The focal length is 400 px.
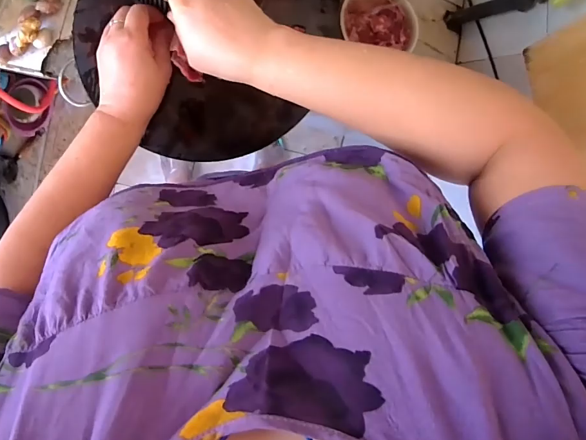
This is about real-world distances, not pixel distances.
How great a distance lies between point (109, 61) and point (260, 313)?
28.4cm

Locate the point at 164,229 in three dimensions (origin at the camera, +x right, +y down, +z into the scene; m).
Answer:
(-0.077, 0.007, 0.231)

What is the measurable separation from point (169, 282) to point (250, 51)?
0.20m

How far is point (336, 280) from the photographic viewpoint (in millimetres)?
194

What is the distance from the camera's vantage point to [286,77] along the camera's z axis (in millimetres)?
304

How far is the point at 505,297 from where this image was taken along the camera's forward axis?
0.578 ft

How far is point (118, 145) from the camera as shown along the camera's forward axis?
1.114 feet

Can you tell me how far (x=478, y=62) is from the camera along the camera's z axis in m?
0.77

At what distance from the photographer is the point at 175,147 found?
42.9cm

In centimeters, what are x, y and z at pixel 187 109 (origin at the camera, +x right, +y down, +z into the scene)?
(-12.0, -12.5, 43.0)

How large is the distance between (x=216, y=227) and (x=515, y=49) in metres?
0.69

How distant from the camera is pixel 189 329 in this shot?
18.8 centimetres

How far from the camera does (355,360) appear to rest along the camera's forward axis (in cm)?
16.6

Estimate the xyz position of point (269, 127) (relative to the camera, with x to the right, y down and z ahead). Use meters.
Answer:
(-0.027, -0.109, 0.460)

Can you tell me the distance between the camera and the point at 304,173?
0.895 ft
